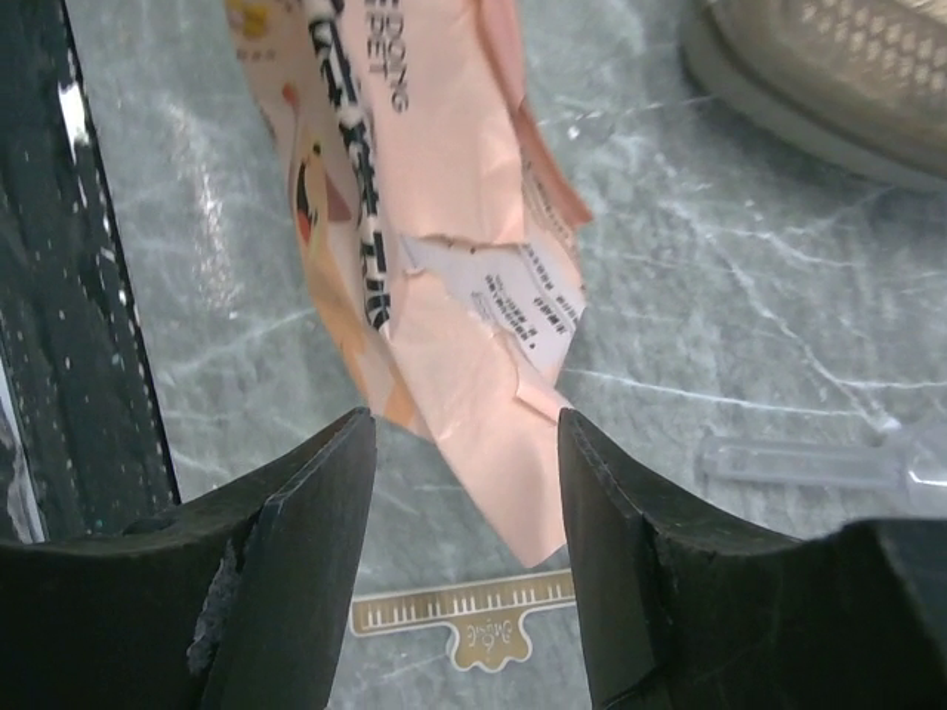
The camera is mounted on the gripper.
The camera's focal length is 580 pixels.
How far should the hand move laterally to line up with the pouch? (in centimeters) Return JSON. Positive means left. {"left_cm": 1.1}
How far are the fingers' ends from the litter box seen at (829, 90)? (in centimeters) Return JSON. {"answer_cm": 27.9}
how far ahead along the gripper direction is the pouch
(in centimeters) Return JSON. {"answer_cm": 9.7}
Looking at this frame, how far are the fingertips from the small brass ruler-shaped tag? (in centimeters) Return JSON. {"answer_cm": 22.3}
